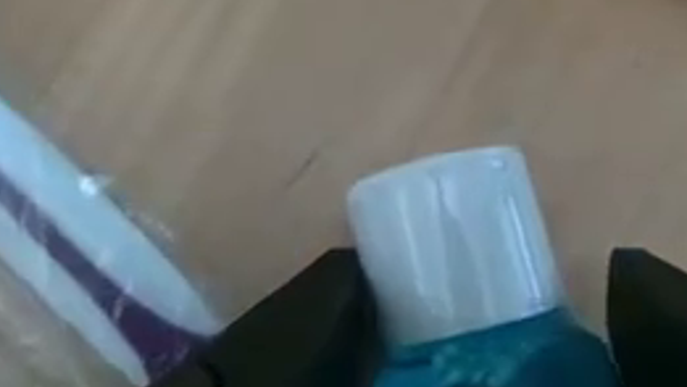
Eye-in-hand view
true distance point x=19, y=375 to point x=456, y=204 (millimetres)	54
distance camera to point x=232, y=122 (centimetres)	11
